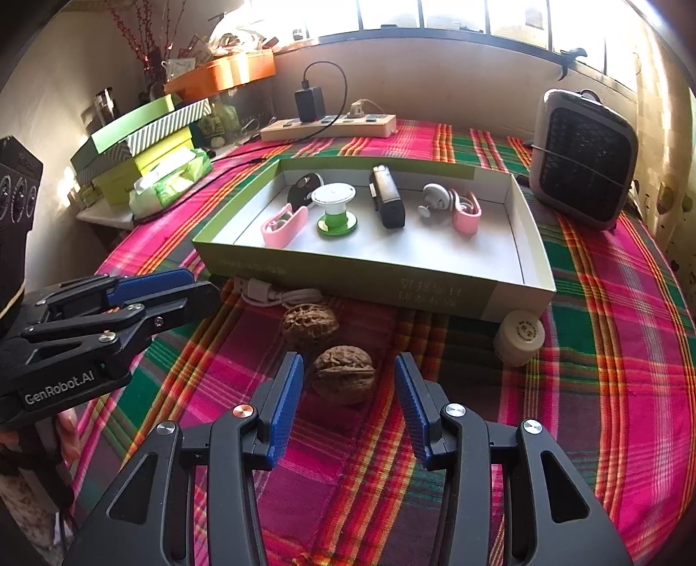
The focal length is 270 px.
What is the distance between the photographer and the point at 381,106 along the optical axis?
49.8 cm

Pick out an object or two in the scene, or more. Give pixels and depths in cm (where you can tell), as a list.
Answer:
- shallow green-and-white cardboard tray (444,292): 13.6 cm
- small white round cap (520,338): 11.5 cm
- white USB cable (279,296)
- plaid-covered bench (609,392)

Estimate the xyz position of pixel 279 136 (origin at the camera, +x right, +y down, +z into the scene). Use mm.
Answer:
(-126, -294, 435)

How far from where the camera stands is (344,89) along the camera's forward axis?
1.618 ft

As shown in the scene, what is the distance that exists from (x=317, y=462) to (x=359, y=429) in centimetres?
2.6

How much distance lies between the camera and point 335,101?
0.521 m

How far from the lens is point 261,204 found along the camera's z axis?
24.8 centimetres

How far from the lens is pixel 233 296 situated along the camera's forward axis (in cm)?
18.3

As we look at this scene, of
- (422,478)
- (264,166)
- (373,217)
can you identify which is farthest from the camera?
(264,166)

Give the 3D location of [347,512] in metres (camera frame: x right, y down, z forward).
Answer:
(0.001, 0.098, 0.090)

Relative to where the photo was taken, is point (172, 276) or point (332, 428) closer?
point (332, 428)

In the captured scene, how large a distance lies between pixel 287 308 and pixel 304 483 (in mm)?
105

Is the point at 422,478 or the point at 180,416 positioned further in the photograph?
the point at 180,416

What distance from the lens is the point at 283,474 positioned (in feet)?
0.341

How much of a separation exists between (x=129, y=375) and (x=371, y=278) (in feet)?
0.409

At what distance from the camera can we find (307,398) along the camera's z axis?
0.427ft

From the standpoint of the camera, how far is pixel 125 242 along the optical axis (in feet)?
0.927

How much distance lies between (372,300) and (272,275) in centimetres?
6.7
